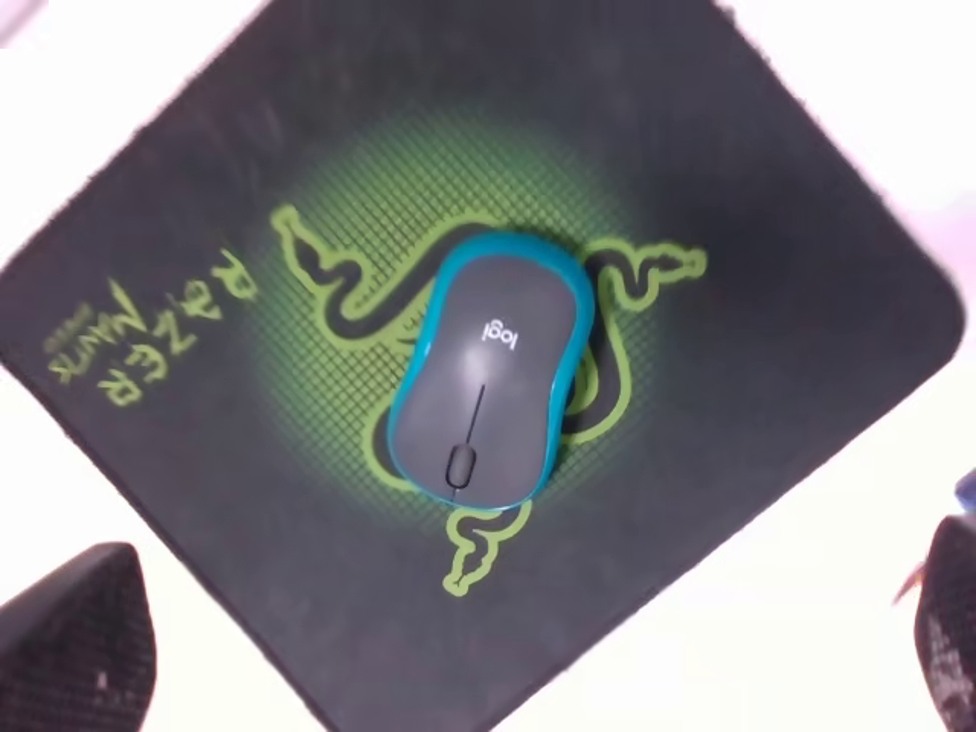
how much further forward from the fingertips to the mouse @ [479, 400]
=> 0.170 m.
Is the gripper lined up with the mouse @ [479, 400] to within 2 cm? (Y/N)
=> N.
